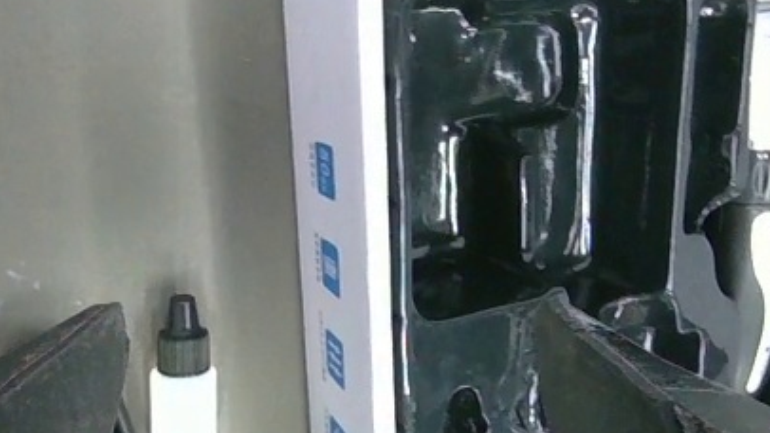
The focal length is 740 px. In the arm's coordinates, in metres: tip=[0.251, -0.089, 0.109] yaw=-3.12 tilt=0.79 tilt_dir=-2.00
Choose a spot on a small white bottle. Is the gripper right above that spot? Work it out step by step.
Small white bottle: pixel (183, 388)
Going straight down, the gripper lands at: (211, 239)
Gap right in the image ≈ -0.014 m
Gap up in the image ≈ -0.042 m
Image right, in the arm's axes = (cos(yaw), sin(yaw)) = (cos(-3.12), sin(-3.12)) = (-1.000, -0.022)
Image up, in the arm's axes = (-sin(yaw), cos(yaw)) = (0.022, -1.000)
Move = gap right · image right + gap up · image up = -0.014 · (-1.000, -0.022) + (-0.042) · (0.022, -1.000) = (0.013, 0.042) m
New position = tip + move = (0.251, -0.089) + (0.013, 0.042) = (0.264, -0.047) m
Distance to move = √(0.013² + 0.042²) = 0.044 m
Lined up (within 0.02 m)? 0.044 ≥ 0.02, so no
